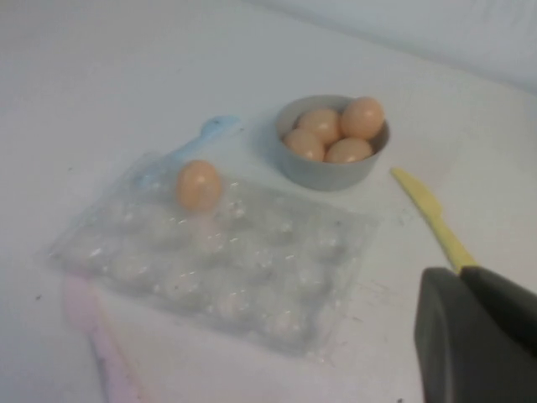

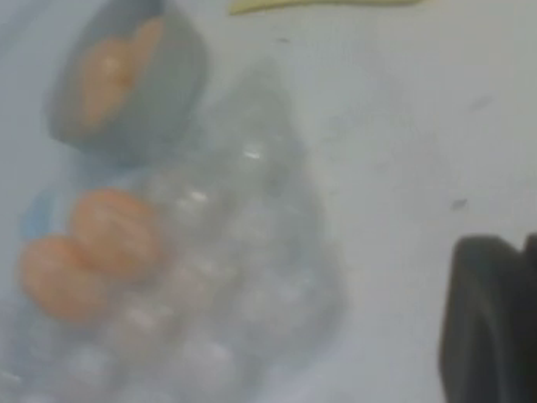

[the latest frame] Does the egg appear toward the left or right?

left

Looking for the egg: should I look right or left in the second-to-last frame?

right

